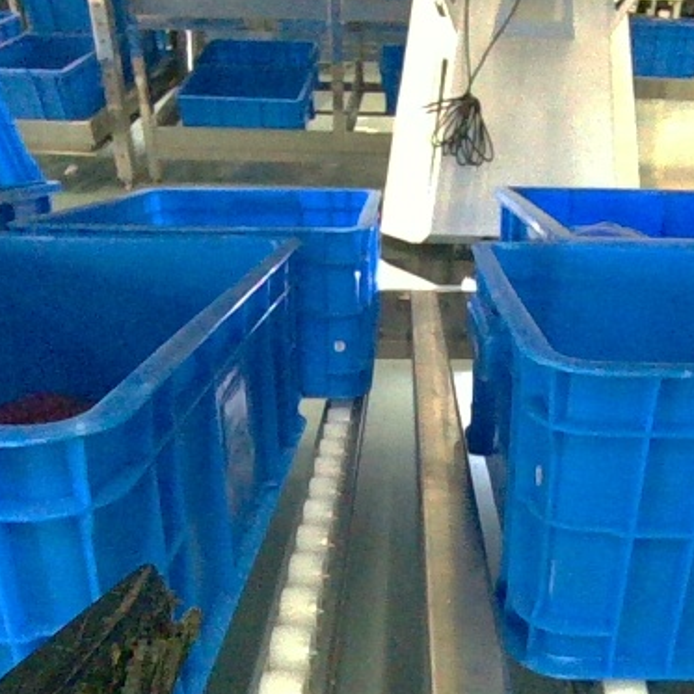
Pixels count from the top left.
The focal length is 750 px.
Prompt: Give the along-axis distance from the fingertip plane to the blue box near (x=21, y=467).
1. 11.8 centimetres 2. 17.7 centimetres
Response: 1

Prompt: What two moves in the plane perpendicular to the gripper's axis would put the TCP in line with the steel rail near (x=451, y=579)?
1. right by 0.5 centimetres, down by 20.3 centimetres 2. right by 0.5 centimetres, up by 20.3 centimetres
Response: 1

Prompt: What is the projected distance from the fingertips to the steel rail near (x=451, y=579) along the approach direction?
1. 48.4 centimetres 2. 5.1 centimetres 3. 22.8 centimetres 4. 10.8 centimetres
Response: 3

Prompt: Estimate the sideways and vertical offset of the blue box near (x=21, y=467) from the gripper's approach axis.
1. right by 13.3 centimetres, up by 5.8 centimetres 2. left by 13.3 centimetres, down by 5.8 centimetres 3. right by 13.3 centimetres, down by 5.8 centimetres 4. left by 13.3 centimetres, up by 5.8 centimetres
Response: 2

